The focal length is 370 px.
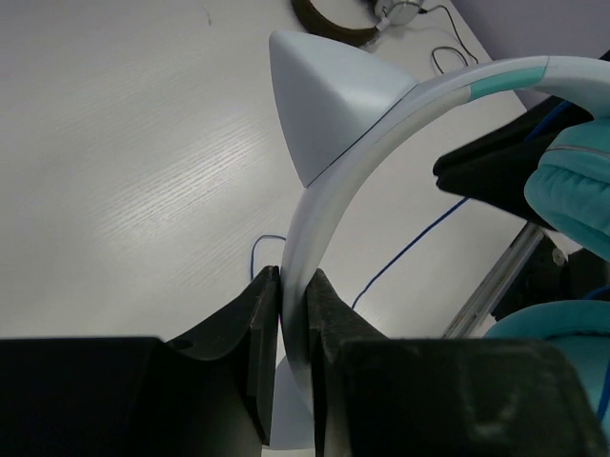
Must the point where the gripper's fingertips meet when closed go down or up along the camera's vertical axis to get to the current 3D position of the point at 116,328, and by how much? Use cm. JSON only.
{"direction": "down", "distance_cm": 7.4}

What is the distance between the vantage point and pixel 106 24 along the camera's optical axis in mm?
415

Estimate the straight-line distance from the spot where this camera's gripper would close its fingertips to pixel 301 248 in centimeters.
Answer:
3.0

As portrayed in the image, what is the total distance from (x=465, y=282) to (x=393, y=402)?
0.555 meters

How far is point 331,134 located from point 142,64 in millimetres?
395

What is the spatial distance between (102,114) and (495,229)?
0.562 meters

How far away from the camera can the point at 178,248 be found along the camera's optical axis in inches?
15.34

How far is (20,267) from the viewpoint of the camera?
0.331 metres

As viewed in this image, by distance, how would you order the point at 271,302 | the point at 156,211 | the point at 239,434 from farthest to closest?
the point at 156,211 → the point at 271,302 → the point at 239,434

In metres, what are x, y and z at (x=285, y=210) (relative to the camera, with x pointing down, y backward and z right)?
(-0.028, -0.448, -0.027)

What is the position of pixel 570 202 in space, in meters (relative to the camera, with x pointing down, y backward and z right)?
(-0.011, -0.131, 0.093)

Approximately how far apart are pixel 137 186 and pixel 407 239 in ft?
1.124

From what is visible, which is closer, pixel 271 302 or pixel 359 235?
pixel 271 302

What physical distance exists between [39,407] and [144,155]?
0.410 m

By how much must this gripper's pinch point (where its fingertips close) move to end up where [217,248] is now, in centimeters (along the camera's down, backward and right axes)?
(-0.1, -25.6, -9.2)

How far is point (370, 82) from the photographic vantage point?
0.382ft

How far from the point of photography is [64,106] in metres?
0.377

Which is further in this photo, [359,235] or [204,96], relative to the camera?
[359,235]

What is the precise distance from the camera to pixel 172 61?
0.435 m

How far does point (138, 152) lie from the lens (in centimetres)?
39.6

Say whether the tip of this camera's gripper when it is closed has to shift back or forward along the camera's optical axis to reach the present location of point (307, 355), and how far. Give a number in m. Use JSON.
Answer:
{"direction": "back", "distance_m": 0.022}

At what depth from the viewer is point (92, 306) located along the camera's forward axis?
13.64 inches

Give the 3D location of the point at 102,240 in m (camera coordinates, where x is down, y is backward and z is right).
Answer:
(0.006, -0.363, -0.201)

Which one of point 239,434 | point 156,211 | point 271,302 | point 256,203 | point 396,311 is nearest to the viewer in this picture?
point 239,434

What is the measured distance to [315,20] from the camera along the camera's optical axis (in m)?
0.507

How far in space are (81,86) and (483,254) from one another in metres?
0.567

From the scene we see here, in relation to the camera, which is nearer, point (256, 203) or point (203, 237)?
point (203, 237)
